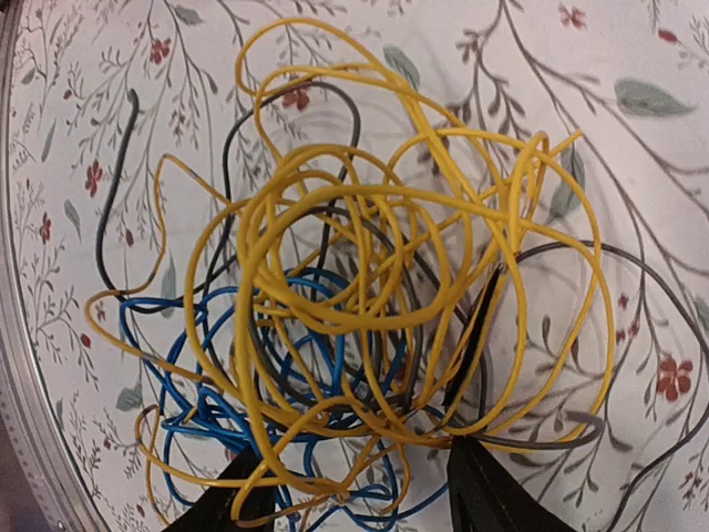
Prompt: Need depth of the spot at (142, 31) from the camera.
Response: About 15.3 centimeters

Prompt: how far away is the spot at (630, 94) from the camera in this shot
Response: About 9.1 centimeters

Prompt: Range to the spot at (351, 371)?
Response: About 11.6 centimeters

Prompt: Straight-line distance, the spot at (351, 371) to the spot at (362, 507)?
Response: About 5.7 centimeters

